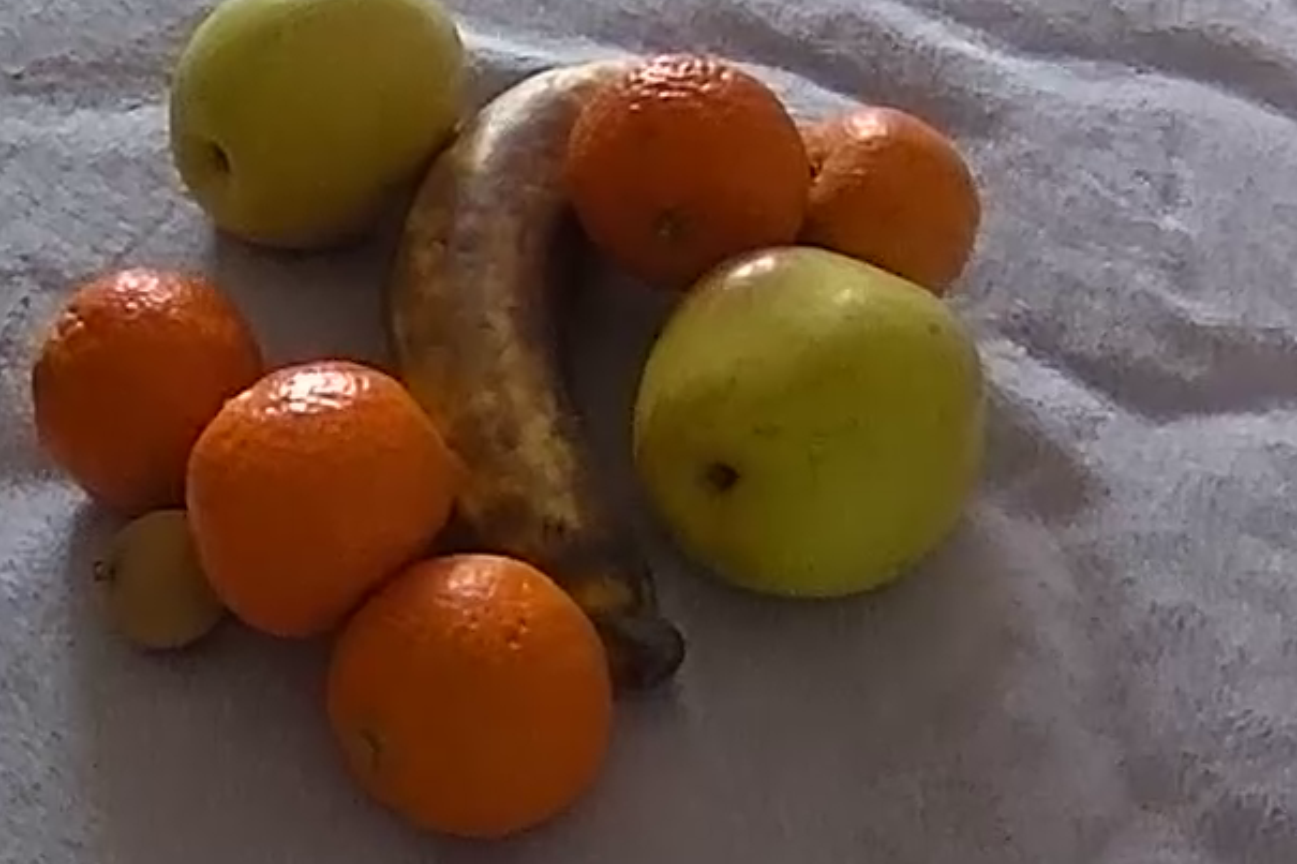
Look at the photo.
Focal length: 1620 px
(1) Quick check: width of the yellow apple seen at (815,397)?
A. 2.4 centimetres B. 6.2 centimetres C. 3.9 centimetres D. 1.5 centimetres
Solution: B
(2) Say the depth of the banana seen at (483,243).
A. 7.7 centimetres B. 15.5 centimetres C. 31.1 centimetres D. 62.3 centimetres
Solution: C
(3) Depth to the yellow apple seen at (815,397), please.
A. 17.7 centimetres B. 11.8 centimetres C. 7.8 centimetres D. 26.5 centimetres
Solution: D
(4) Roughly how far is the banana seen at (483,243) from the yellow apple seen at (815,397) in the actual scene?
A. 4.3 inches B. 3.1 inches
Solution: B
